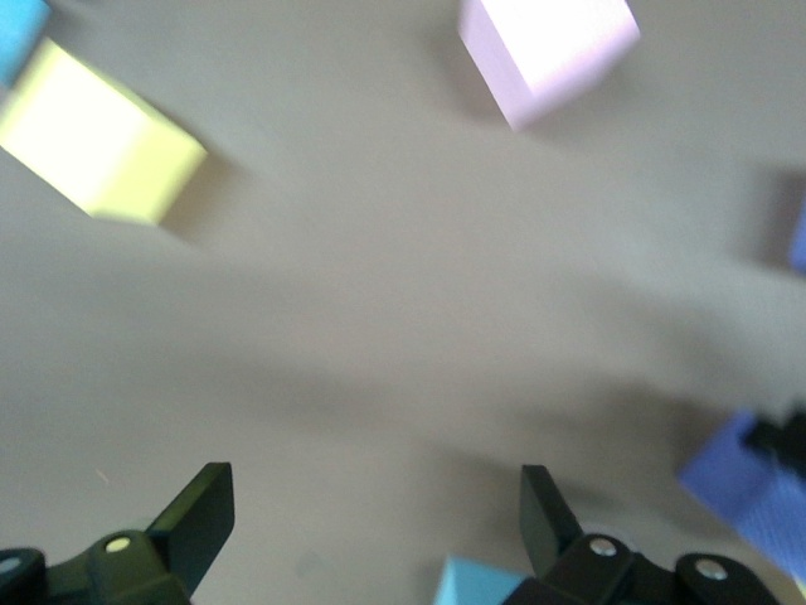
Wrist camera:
<question>Which way would a fan aimed from the yellow block at column 77, row 126 at the pink block at column 538, row 51 push the air, left or right as seen by the camera?</question>
<answer>right</answer>
<question>If the arm carries something sideways from the yellow block at column 77, row 126 to the pink block at column 538, row 51, which direction does it move across the picture, left or right?</question>
<answer>right</answer>
